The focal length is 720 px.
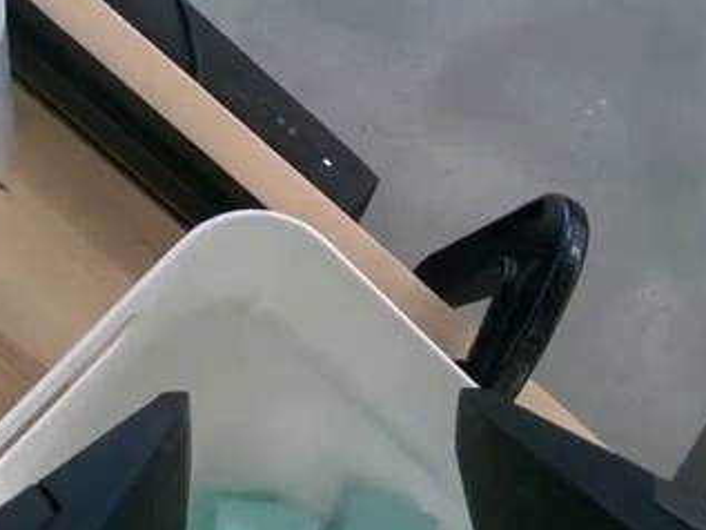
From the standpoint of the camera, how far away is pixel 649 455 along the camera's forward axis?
1.239m

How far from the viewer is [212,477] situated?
0.234m

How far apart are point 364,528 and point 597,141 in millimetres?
1244

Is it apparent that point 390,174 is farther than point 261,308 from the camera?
Yes

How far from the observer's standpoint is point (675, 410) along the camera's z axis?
1.275 meters

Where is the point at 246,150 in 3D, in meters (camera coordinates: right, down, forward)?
(-0.038, -0.040, 0.253)

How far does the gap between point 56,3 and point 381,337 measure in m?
0.173

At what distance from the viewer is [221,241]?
181 millimetres

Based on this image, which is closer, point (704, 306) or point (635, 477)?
point (635, 477)

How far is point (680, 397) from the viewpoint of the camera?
1.284 meters

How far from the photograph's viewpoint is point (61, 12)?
25.4 cm

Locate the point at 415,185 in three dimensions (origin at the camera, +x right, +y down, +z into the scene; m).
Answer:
(0.099, -0.130, 1.231)

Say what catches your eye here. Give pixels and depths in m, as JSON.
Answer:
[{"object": "white bin", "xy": [272, 295], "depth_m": 0.230}]

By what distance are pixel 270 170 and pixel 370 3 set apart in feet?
3.669

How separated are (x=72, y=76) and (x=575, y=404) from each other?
1.121m

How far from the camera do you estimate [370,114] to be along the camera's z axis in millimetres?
1238

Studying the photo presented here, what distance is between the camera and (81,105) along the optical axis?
0.782 ft

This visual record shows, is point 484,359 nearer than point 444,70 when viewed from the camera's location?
Yes
